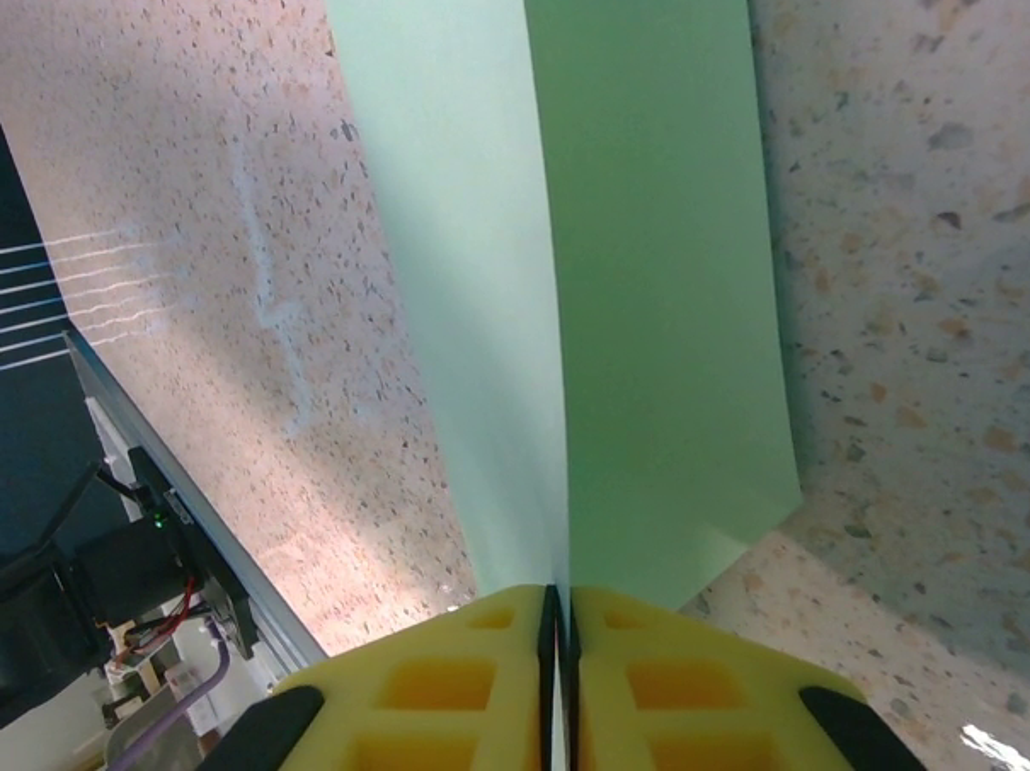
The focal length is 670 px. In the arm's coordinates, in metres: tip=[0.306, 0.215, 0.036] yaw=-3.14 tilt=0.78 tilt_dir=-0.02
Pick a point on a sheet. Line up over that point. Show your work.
Sheet: at (656, 278)
Going straight down, the gripper lands at: (683, 518)
Error right in the image ≈ 0.004 m
Error up in the image ≈ 0.047 m
Image right, in the arm's axes = (cos(yaw), sin(yaw)) = (cos(-3.14), sin(-3.14)) = (-1.000, -0.002)
Image up, in the arm's axes = (-sin(yaw), cos(yaw)) = (0.002, -1.000)
Move = error right × image right + error up × image up = 0.004 × (-1.000, -0.002) + 0.047 × (0.002, -1.000) = (-0.004, -0.047) m
Goal = tip + move = (0.306, 0.215) + (-0.004, -0.047) = (0.302, 0.168) m
Distance to move = √((-0.004)² + (-0.047)²) = 0.047 m
Lined up to begin with (within 0.02 m)? 0.047 ≥ 0.02, so no
